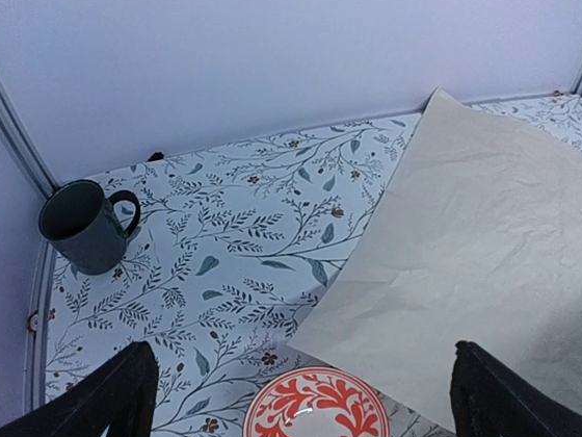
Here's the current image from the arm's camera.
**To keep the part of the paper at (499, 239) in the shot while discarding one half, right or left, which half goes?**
left

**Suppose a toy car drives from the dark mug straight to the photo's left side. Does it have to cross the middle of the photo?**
no

